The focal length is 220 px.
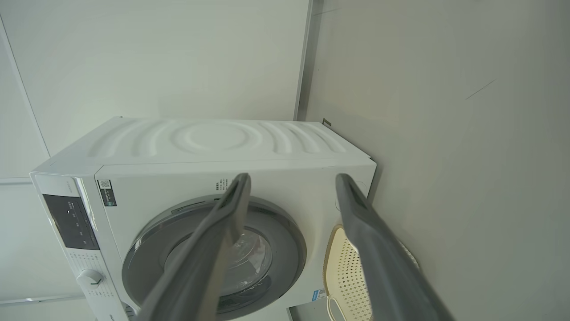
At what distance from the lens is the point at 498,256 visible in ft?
1.186

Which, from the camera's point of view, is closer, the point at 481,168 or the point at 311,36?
the point at 481,168

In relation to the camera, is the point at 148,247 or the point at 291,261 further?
the point at 291,261

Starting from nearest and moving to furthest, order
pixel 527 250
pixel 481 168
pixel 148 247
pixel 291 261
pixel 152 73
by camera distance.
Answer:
pixel 527 250
pixel 481 168
pixel 148 247
pixel 291 261
pixel 152 73

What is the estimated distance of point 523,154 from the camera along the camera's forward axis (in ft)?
1.101

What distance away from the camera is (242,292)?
71.2 cm

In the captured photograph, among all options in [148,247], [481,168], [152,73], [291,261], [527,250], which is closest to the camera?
[527,250]

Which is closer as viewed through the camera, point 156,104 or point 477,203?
point 477,203

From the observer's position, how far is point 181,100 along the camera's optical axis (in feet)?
3.106

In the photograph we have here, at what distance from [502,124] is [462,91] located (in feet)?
0.362

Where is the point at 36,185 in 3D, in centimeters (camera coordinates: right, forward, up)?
(-49.6, 41.7, -1.6)

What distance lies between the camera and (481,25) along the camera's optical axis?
0.401 meters

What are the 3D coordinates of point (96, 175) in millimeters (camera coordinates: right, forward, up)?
(-380, 434, 4)

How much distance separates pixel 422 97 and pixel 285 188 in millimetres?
401

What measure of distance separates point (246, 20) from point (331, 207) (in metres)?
0.826

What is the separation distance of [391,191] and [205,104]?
832mm

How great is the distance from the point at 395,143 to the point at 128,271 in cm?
74.6

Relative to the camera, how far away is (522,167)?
0.337 metres

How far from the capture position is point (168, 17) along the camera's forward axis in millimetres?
812

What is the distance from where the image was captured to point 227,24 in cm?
87.7

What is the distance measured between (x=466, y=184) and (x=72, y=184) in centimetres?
77.7

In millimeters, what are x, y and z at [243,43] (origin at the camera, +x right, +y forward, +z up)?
(-177, 923, 564)

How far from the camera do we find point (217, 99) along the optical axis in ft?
3.232
